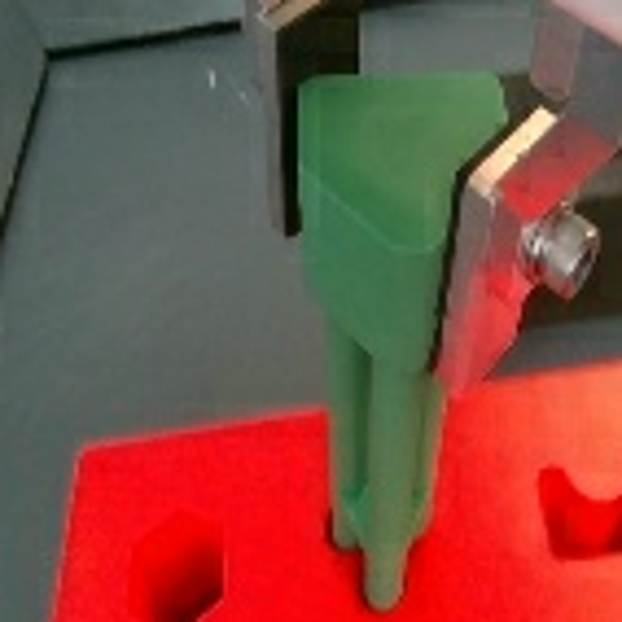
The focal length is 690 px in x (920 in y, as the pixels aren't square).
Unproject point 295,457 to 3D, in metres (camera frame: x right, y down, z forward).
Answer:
(-0.005, 0.040, 0.243)

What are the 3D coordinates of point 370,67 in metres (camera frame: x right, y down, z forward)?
(0.039, -0.116, 0.454)

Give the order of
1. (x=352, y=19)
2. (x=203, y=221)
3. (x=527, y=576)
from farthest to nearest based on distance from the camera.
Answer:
(x=203, y=221), (x=527, y=576), (x=352, y=19)

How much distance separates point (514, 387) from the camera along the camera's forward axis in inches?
9.68

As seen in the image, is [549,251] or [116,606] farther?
[116,606]

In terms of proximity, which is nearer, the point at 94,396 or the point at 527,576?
the point at 527,576

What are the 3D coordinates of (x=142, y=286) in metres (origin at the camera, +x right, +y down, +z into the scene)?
(-0.091, -0.009, 0.378)

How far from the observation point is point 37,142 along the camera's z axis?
46.6 cm

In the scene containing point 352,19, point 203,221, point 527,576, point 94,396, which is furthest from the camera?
point 203,221

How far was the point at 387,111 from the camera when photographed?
135mm

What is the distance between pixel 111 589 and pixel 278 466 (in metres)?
0.064

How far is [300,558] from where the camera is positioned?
0.222 m

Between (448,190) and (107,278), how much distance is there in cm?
29.7

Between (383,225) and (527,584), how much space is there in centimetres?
12.6

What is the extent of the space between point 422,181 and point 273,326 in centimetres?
22.9

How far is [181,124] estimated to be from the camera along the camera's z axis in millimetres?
451

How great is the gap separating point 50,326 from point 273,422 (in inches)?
6.84

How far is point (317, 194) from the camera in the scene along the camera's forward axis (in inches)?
5.16

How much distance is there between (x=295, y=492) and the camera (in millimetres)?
236

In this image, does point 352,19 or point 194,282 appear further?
point 194,282

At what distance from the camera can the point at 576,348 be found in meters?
0.314

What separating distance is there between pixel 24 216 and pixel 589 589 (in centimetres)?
35.7

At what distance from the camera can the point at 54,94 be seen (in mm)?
492
